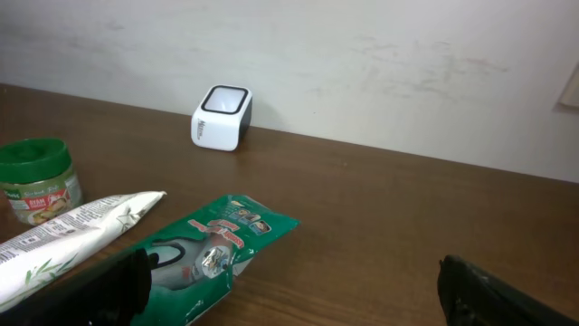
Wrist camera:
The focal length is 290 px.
Operator: Up-down offset from the TCP line to the green packet at pixel (159, 283), per the wrist camera?
[1] down: 13.5 centimetres
[2] up: 13.5 centimetres
Robot: [1] down: 13.5 centimetres
Operator: Is the green packet at pixel (159, 283) still farther away than 30 centimetres along the line the tool tip is pointing?
[1] Yes
[2] No
Robot: [2] No
Operator: What is the forward (approach-axis) distance from the jaw tips to the green-lidded jar?
[1] 14.1 centimetres
[2] 28.4 centimetres
[3] 20.0 centimetres
[4] 40.2 centimetres
Robot: [3] 20.0 centimetres
